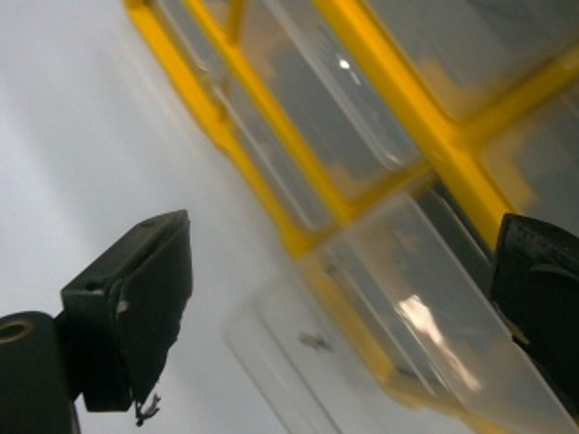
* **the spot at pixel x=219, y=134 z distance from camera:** 31.7 cm
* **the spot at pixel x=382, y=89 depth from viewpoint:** 13.4 cm
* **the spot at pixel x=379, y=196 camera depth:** 18.6 cm
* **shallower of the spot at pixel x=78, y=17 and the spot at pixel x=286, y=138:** the spot at pixel x=286, y=138
